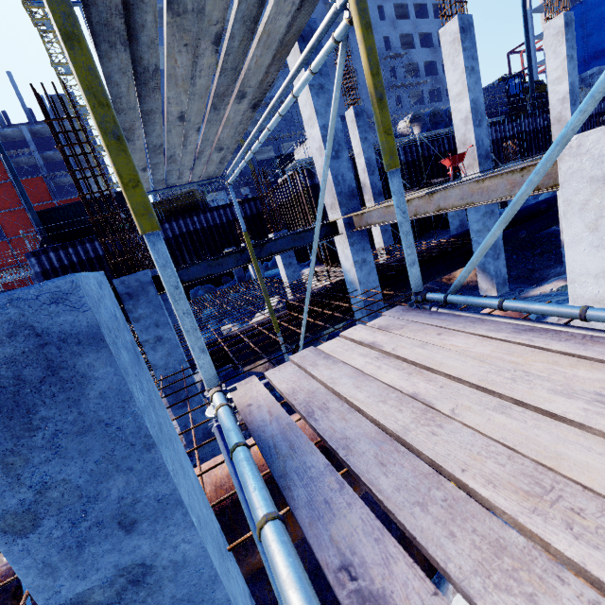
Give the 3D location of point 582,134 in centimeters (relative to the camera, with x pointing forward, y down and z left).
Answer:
(303, -168, -281)

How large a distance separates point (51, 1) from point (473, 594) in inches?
88.1

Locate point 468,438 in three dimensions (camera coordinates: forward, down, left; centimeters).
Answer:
(91, 41, -50)

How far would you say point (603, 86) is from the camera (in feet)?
3.43

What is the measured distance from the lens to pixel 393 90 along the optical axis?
152ft

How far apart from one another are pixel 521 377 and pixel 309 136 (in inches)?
295

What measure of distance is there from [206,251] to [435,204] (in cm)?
1997

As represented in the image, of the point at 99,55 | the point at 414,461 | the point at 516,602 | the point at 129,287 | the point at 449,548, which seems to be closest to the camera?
the point at 516,602

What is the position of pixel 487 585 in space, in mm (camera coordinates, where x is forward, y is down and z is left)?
(572, 536, -350)

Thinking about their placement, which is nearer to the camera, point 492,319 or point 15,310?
point 15,310

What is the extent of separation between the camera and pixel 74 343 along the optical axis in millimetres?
1165

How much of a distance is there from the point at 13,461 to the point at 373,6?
6166 cm

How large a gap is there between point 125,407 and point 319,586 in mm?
3265

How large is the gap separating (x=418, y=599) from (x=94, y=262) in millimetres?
23982

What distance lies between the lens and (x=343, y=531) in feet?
2.49

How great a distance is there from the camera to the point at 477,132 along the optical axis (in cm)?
880

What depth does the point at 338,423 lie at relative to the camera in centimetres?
115

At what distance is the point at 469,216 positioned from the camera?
9.78 metres

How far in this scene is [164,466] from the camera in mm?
1348

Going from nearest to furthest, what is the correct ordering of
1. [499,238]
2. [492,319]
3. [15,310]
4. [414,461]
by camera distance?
[414,461] → [15,310] → [492,319] → [499,238]

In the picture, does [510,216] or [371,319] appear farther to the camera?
[371,319]

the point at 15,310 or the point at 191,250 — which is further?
the point at 191,250

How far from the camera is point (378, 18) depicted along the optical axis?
4406 cm
